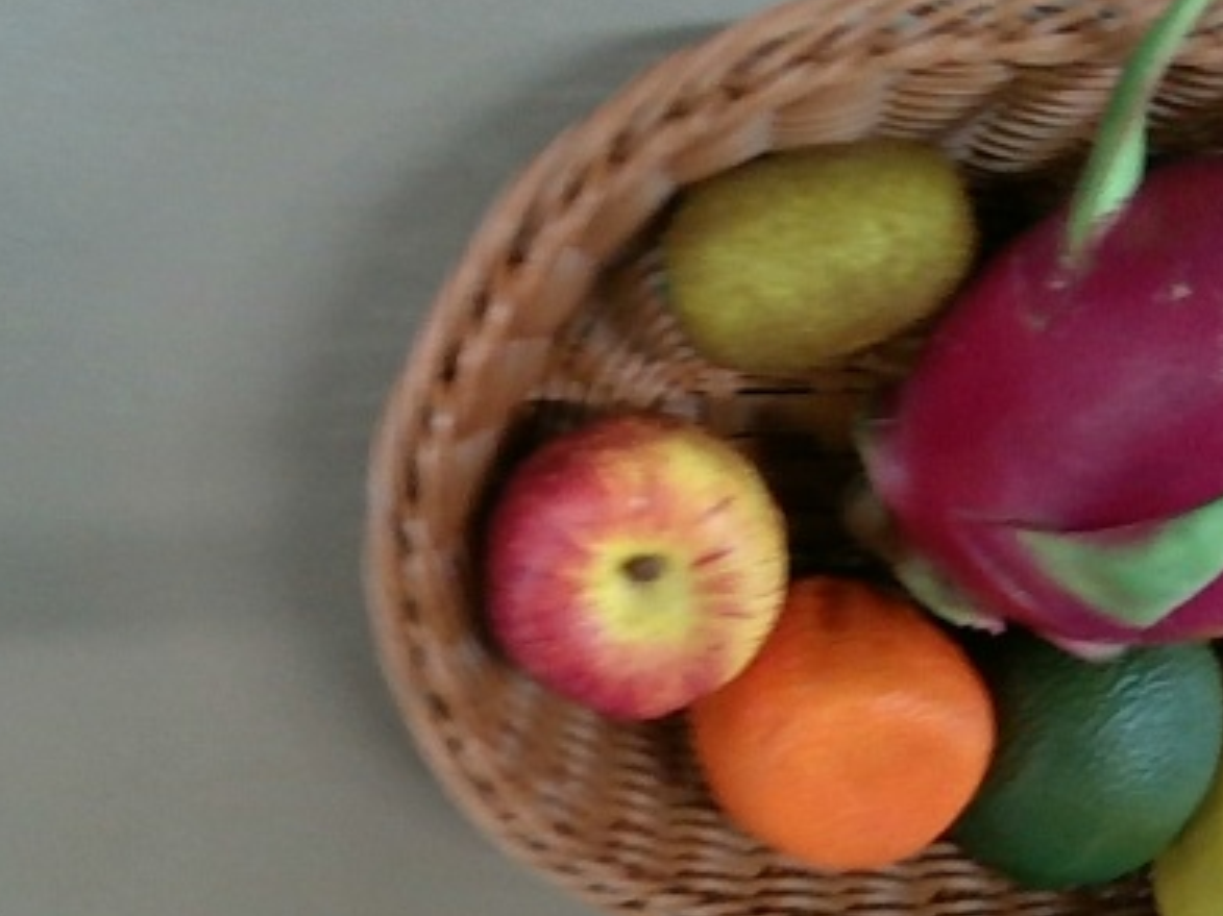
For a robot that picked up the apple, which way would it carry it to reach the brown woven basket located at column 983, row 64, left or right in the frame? right
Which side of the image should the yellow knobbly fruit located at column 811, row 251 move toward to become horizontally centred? left
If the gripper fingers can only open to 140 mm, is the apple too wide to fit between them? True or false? false
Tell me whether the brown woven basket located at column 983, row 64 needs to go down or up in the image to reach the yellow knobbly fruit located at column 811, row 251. down
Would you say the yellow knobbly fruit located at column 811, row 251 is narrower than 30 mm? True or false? false
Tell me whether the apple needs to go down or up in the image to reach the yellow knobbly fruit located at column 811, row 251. up
